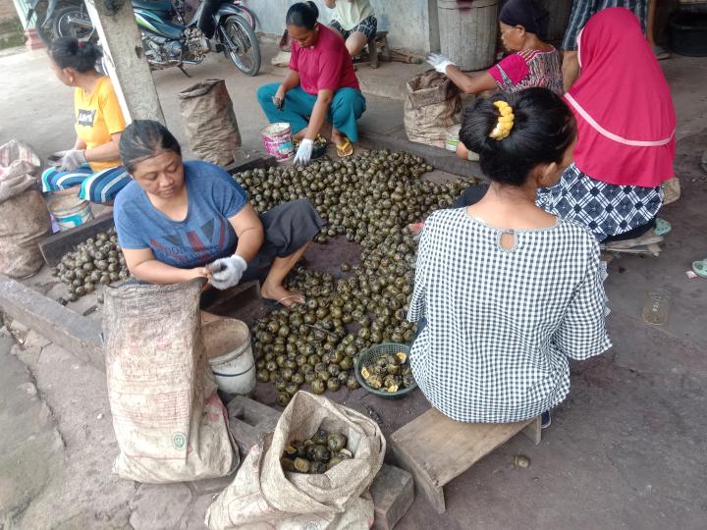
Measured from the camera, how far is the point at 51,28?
10945mm

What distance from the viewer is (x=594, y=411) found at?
8.60 ft

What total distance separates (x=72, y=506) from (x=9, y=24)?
18.5 meters

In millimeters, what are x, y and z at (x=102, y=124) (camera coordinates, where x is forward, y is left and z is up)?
(4312, 2007, 1127)

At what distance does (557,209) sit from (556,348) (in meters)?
1.40

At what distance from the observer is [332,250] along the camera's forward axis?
14.1 feet

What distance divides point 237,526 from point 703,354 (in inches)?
96.0

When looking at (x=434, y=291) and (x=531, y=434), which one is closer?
(x=434, y=291)

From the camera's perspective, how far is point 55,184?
176 inches

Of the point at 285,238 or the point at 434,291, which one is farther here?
the point at 285,238

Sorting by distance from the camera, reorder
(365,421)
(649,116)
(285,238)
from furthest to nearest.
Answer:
1. (285,238)
2. (649,116)
3. (365,421)

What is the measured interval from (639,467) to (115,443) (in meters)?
2.58

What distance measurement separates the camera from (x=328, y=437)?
90.0 inches

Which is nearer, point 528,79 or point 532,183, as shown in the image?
point 532,183

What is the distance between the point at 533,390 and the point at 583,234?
0.68 meters

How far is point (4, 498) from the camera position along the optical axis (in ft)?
8.82

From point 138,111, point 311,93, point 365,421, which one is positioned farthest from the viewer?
point 311,93

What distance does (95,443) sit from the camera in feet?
9.57

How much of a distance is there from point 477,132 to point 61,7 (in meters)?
12.0

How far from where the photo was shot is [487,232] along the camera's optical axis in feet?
5.98

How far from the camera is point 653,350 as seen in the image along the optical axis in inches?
113

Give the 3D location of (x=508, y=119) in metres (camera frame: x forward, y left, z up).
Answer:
(1.64, -0.47, 0.44)

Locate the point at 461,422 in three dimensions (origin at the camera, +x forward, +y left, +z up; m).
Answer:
(2.30, -0.46, -0.67)
